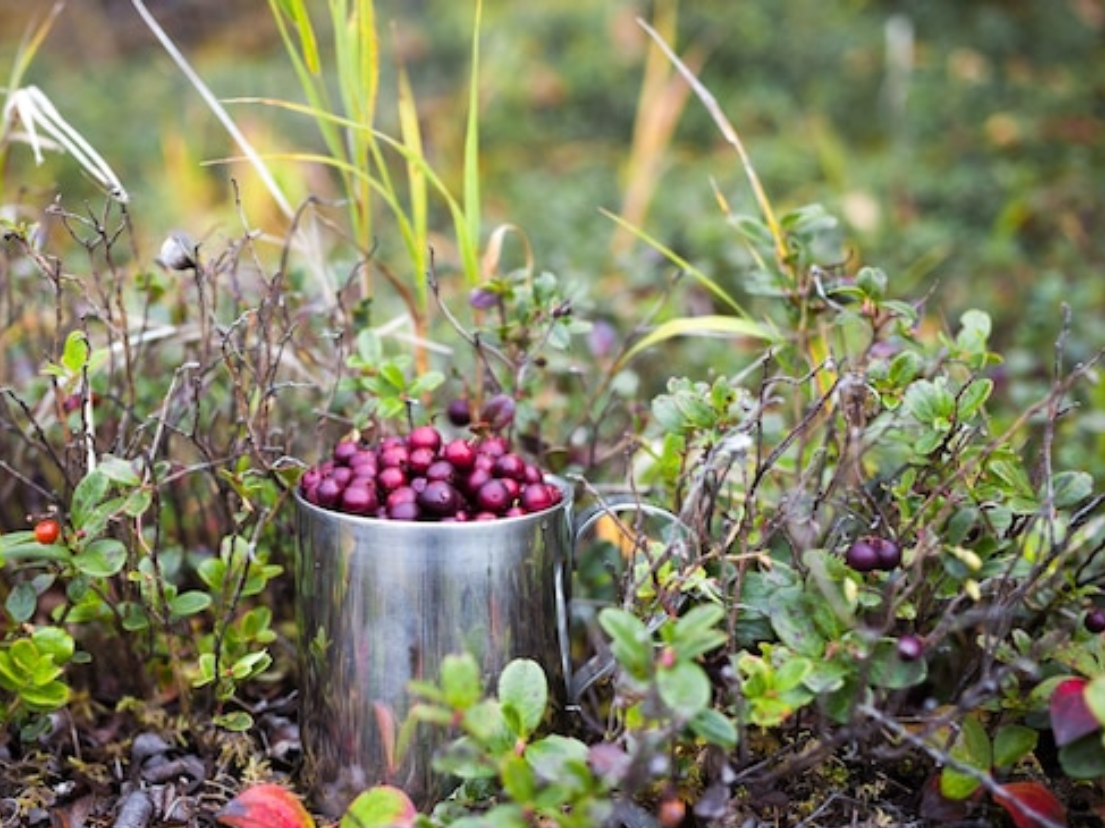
Measured point to point, the mug handle at 563,611 and the mug rim at 443,522 are 58 mm apart.
The mug handle has a depth from the camera of 492 mm.
The breadth of the mug handle is about 31 mm.
